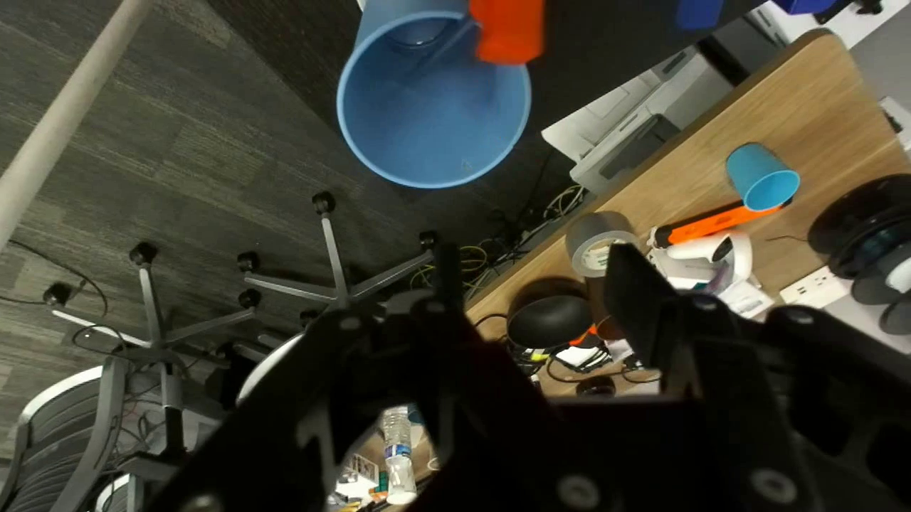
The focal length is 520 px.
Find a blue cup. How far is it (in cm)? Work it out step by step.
Position in the image: (766, 182)
Edge pixels: (746, 145), (780, 205)
Apparent size = sqrt((780 - 746)**2 + (205 - 145)**2) = 69 px
Physical size ~ 10.3 cm
Distance = focal length * physical size / apparent size = 520 * 10.3 / 69 = 77.6 cm
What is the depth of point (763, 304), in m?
0.995
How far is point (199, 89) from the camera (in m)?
1.327
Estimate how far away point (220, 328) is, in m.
2.025
